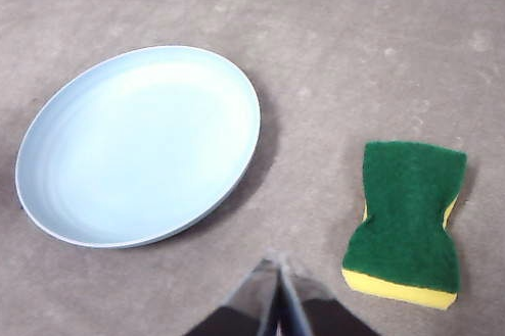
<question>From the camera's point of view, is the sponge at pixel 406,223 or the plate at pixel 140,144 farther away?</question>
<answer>plate</answer>
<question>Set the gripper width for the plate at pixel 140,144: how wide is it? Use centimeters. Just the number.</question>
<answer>19.7</answer>
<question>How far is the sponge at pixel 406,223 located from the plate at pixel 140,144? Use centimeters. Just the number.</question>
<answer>22.8</answer>
